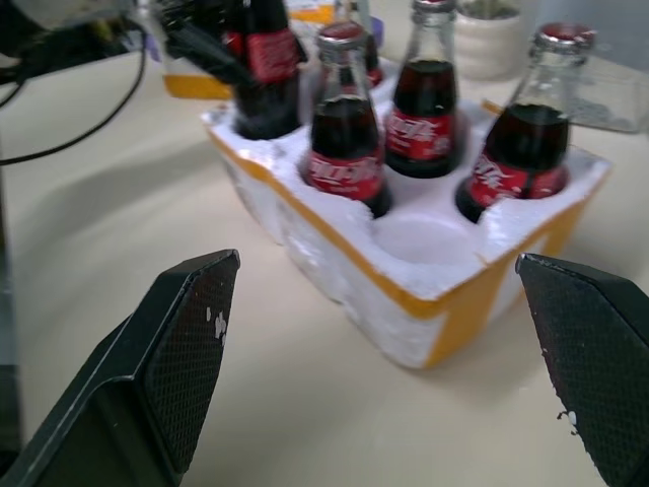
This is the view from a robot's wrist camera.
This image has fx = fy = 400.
What's the distance to the surface at <565, 47> from the camera position? (in millimetres) Answer in a sentence. The surface at <565, 47> appears at a camera distance of 197 mm.
Taking depth into account, what's the distance between the surface at <565, 47> and the surface at <441, 185>? (in millimetres) Answer in a sentence. The surface at <565, 47> and the surface at <441, 185> are 114 mm apart.
Estimate the camera's range to the surface at <465, 116>. (in millimetres) Answer in a sentence. The estimated depth of the surface at <465, 116> from the camera is 301 mm.
